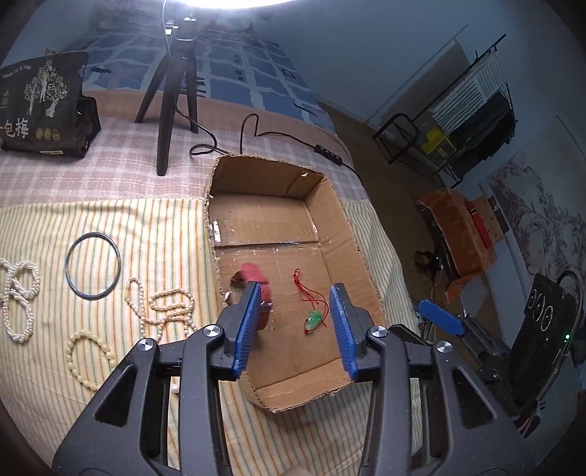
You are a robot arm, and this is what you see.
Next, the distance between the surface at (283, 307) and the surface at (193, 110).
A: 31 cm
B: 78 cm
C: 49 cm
A
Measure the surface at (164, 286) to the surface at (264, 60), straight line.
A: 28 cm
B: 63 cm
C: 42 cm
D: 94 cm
D
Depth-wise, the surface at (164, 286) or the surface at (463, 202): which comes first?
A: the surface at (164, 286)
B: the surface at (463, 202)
A
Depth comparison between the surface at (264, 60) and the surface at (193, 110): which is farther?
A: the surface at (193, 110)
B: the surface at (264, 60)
B
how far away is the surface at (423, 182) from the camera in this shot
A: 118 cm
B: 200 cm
B
